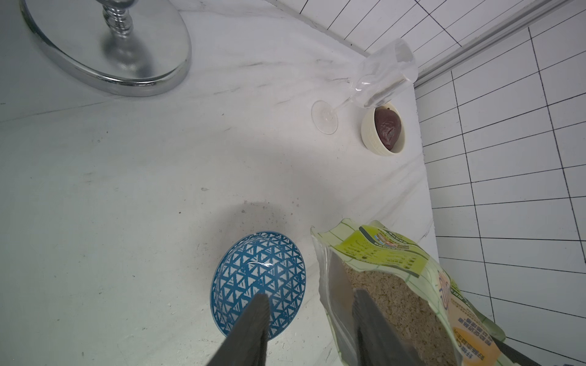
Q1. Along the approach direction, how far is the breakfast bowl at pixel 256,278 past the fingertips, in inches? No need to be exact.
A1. 4 in ahead.

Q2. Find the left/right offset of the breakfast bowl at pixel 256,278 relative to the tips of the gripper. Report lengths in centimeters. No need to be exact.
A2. 5 cm left or so.

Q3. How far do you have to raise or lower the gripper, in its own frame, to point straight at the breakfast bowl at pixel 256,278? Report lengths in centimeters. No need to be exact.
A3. It's 12 cm down in the gripper's frame.

